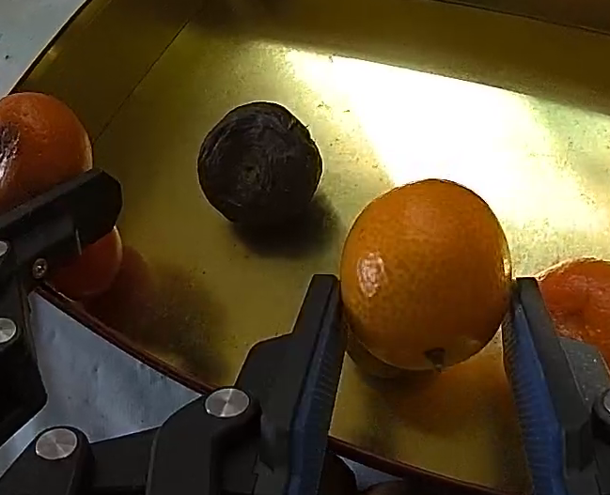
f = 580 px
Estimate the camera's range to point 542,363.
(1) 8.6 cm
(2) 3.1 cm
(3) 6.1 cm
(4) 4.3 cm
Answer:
1
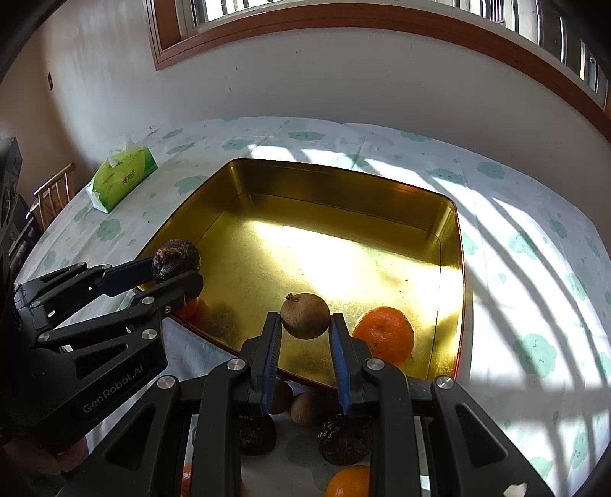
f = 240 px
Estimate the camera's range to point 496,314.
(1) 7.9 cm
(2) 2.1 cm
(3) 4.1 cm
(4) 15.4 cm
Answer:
4
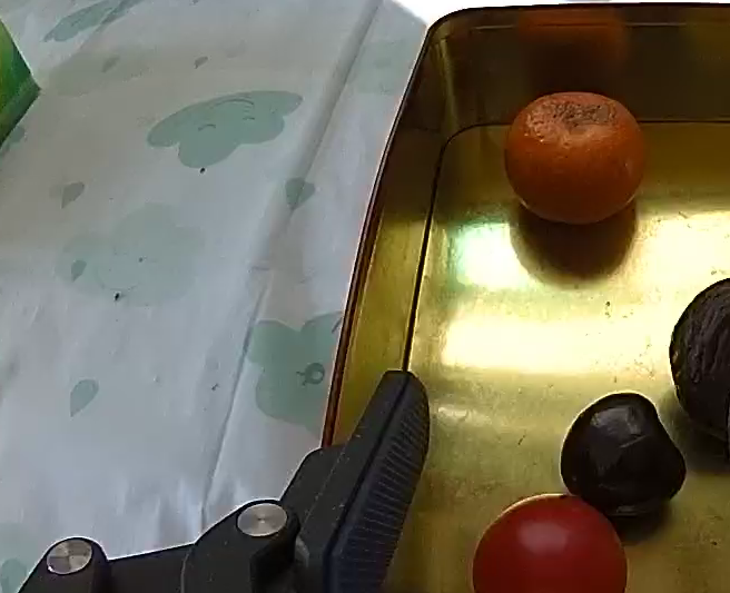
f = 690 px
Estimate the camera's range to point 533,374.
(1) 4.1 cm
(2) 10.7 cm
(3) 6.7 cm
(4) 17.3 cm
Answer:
4
